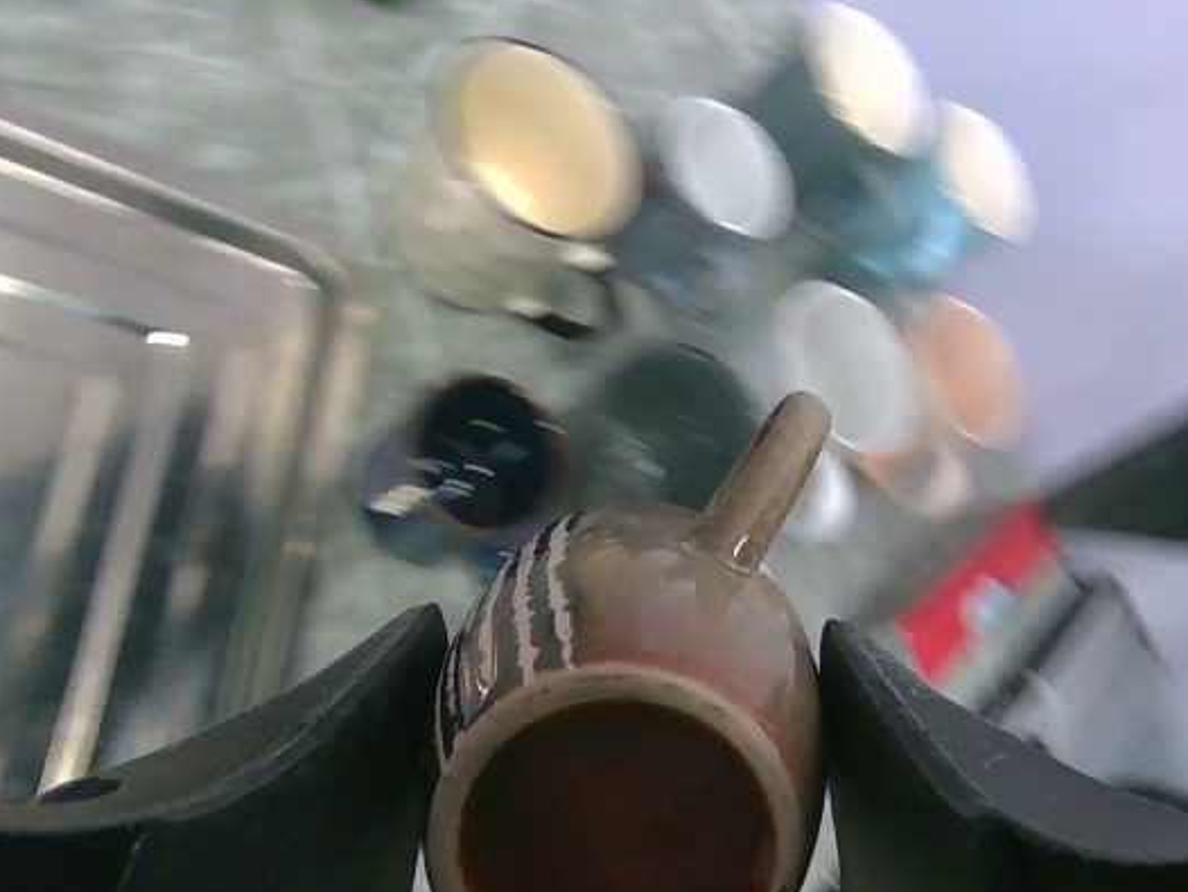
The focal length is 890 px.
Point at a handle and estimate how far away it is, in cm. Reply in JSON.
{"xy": [746, 513], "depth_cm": 13.0}
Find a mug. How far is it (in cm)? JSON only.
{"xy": [629, 796], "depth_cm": 10.2}
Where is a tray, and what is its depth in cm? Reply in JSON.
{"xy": [163, 348], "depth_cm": 34.0}
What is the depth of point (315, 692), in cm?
10.5
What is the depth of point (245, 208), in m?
0.36
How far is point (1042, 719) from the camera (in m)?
0.63
